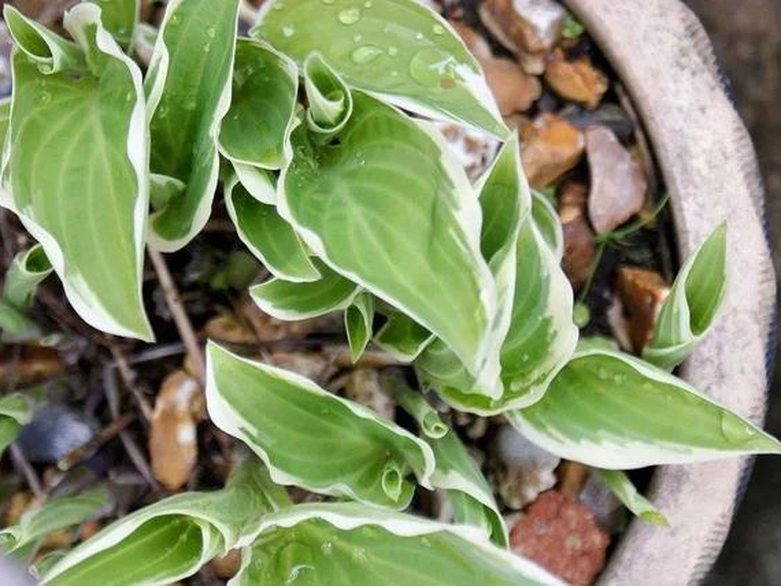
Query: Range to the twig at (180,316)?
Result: It's roughly 50 cm from the lens.
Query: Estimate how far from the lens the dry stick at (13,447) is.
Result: Roughly 51 cm from the viewpoint.
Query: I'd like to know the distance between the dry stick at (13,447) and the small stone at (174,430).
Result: Roughly 5 cm in a straight line.
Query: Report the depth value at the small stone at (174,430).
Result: Around 50 cm.
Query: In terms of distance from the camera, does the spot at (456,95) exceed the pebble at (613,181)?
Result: no
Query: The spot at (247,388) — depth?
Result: Maybe 43 cm.
